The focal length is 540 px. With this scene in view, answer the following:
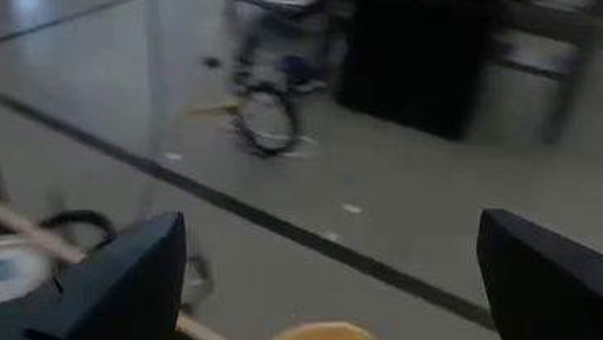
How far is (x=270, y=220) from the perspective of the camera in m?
1.877

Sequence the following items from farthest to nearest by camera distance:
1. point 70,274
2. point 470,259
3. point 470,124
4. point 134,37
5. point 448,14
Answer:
1. point 134,37
2. point 470,124
3. point 448,14
4. point 470,259
5. point 70,274

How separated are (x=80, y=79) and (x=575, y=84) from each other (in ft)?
7.520

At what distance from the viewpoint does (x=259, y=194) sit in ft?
6.527

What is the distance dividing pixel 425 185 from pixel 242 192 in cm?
70.6

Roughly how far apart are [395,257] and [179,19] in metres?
2.275

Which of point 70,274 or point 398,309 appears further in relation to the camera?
point 398,309

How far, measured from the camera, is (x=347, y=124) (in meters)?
2.465

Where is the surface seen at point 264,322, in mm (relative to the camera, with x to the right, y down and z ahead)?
(-106, 418, 1522)

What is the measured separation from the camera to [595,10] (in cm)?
230.1

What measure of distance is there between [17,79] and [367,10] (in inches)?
67.61

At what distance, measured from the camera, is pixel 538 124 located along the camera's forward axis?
2615 mm

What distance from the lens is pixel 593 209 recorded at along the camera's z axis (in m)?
2.100

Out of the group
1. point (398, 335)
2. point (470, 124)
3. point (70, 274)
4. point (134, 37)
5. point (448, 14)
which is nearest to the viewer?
point (70, 274)

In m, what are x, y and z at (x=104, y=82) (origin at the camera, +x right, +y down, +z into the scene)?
(-0.976, -0.432, 2.616)

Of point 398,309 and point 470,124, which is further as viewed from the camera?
point 470,124

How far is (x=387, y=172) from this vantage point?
2175 millimetres

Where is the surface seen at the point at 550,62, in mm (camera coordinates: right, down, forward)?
(1088, -474, 2430)

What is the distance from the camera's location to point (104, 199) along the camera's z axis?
1894mm

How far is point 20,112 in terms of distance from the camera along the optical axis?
2315 mm

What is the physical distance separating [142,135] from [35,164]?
0.430 meters

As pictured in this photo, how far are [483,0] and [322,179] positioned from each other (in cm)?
93.8

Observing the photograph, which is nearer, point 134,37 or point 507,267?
point 507,267
